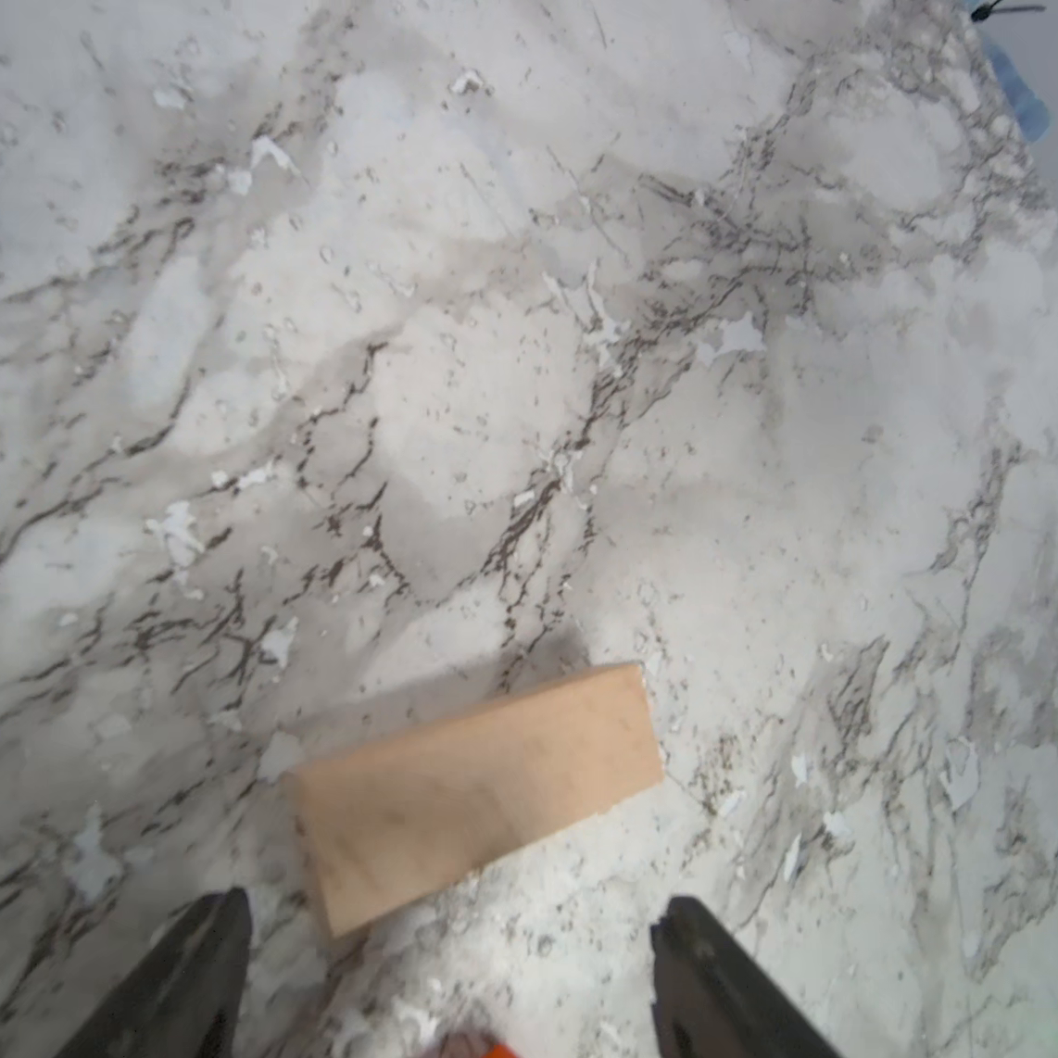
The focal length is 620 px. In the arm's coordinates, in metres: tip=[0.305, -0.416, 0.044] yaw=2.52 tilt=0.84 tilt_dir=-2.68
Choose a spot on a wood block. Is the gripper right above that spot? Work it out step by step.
Wood block: pixel (412, 808)
Spot straight below the gripper: (409, 900)
Offset right in the image ≈ 0.001 m
Offset up in the image ≈ 0.014 m
Image right, in the arm's axes = (cos(yaw), sin(yaw)) = (cos(2.52), sin(2.52)) = (-0.813, 0.582)
Image up, in the arm's axes = (-sin(yaw), cos(yaw)) = (-0.582, -0.813)
Move = offset right × image right + offset up × image up = 0.001 × (-0.813, 0.582) + 0.014 × (-0.582, -0.813) = (-0.009, -0.011) m
Goal = tip + move = (0.305, -0.416) + (-0.009, -0.011) = (0.296, -0.427) m
Distance to move = √((-0.009)² + (-0.011)²) = 0.014 m
Lined up (within 0.02 m)? 0.014 < 0.02, so yes
